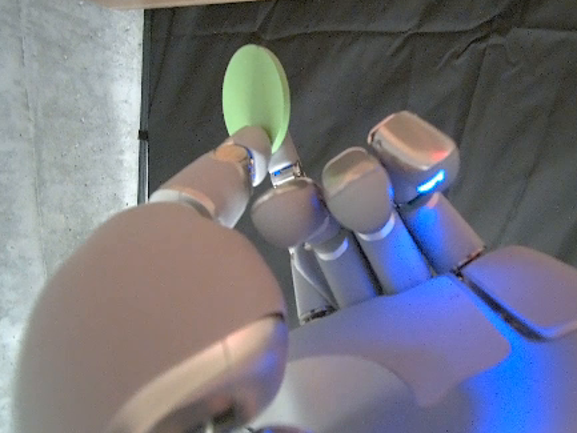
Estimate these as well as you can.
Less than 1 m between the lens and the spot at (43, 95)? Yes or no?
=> yes
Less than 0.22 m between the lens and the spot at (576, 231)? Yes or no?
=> no
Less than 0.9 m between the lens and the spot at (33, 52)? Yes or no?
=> yes
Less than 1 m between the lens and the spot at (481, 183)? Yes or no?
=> yes
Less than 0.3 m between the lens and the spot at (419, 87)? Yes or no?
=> no
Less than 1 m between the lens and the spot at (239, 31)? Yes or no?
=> yes
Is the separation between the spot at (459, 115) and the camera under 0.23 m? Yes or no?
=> no
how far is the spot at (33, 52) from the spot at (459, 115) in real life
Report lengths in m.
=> 0.784 m
